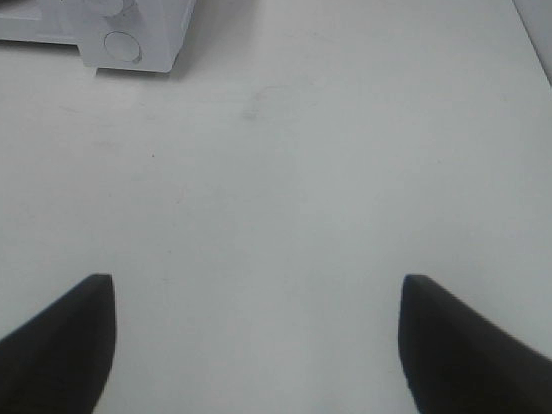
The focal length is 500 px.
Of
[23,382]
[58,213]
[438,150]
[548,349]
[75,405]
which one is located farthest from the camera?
[438,150]

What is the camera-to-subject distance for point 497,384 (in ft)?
0.273

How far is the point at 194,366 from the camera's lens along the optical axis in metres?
0.353

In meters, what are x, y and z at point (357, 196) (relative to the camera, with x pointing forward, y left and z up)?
(0.444, -0.072, 0.009)

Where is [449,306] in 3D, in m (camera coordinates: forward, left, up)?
(0.103, -0.035, -0.020)

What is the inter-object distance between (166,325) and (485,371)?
1.020 ft

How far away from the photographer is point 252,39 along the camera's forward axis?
0.573 m

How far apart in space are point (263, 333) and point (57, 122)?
291 millimetres

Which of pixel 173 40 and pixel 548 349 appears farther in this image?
pixel 173 40

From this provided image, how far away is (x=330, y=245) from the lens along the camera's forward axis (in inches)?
16.31

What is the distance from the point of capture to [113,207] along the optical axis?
42.7 cm

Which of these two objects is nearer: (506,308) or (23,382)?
(23,382)

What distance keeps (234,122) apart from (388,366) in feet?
0.863

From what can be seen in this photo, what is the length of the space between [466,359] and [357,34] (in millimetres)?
549

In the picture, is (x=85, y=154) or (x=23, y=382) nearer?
(x=23, y=382)

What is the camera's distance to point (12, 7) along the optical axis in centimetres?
50.9

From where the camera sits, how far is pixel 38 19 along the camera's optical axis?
1.540 ft

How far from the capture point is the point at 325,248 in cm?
41.2

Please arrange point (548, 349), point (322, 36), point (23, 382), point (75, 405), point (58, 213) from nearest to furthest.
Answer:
1. point (23, 382)
2. point (75, 405)
3. point (548, 349)
4. point (58, 213)
5. point (322, 36)

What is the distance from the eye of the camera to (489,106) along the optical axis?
523 millimetres

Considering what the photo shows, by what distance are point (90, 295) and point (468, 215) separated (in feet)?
1.291

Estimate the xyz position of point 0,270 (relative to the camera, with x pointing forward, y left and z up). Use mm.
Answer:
(390, 214, -49)

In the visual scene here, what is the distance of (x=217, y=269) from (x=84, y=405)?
296 millimetres
